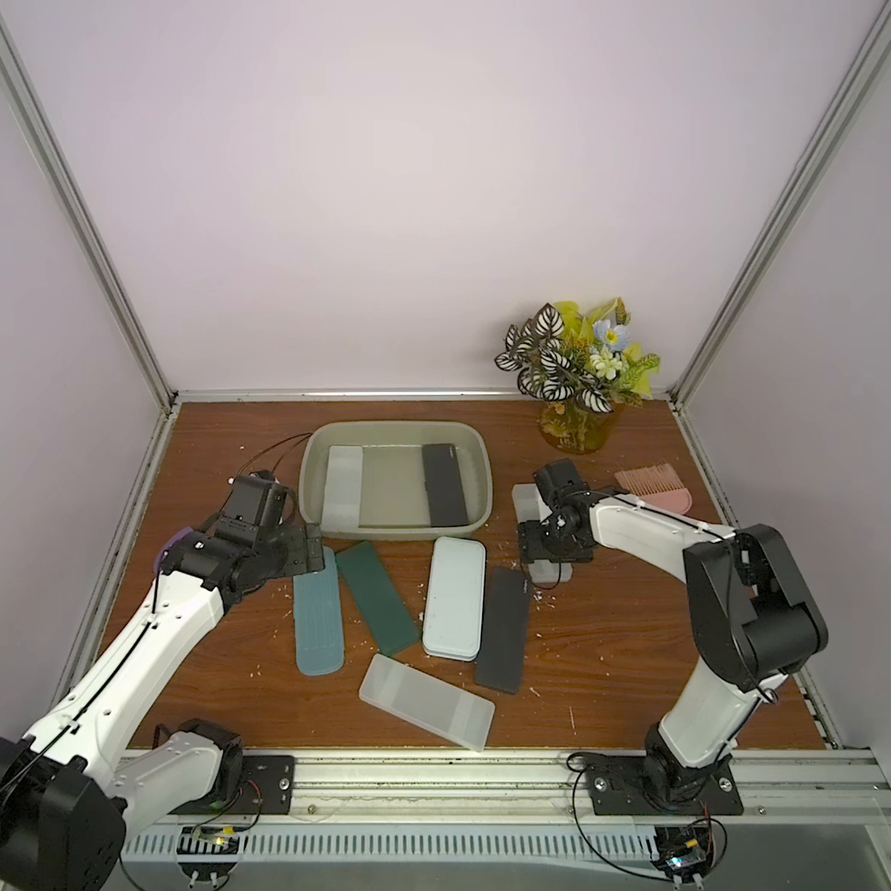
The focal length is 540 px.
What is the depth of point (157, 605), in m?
0.507
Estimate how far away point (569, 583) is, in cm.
94.2
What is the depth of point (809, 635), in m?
0.489
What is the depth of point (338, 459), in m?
1.096
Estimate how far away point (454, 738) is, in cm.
77.5
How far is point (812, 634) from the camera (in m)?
0.490
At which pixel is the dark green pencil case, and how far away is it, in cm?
(390, 626), 89.5 cm
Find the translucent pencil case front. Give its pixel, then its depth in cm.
(436, 706), 80.4 cm
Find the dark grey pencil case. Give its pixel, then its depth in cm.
(501, 646), 85.6 cm
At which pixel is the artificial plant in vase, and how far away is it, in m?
(582, 368), 0.931 m
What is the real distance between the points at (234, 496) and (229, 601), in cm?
12.0
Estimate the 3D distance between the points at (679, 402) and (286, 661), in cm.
101.1
